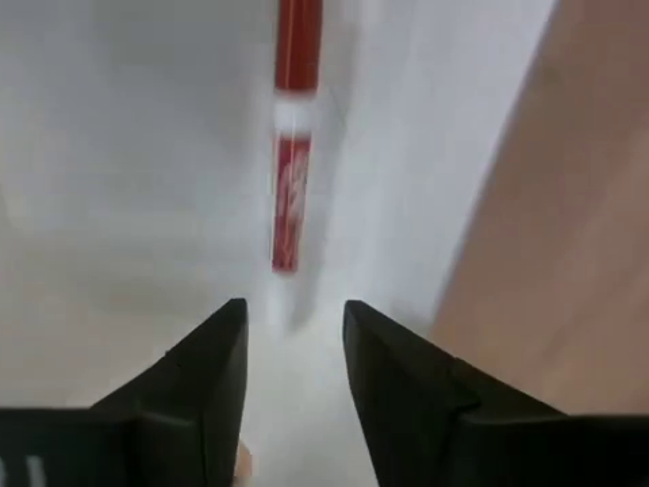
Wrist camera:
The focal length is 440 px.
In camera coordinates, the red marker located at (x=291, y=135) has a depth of 5 in.
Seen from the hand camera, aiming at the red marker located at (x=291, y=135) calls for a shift up.
